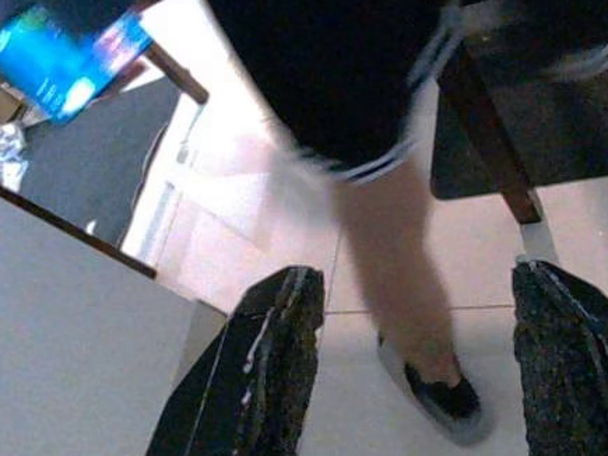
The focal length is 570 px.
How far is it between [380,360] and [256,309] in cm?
82.6

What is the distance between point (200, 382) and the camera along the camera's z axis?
0.078 metres

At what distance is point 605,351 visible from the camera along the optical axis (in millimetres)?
75

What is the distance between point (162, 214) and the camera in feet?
4.955

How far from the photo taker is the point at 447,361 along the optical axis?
71.9cm

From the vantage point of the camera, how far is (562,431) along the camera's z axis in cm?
8.0

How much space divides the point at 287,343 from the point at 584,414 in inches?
1.67

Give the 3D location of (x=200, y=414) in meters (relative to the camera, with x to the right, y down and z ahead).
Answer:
(-0.013, 0.023, 0.073)

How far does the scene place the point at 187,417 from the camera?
0.240 ft

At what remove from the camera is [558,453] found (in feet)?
0.264

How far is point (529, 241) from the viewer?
82.5 cm

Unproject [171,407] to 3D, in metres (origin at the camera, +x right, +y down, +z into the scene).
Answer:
(-0.018, 0.024, 0.079)

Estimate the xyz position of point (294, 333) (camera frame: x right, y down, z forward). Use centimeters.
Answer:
(-0.2, 1.6, 8.9)

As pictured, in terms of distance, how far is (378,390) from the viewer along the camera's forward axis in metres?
0.868
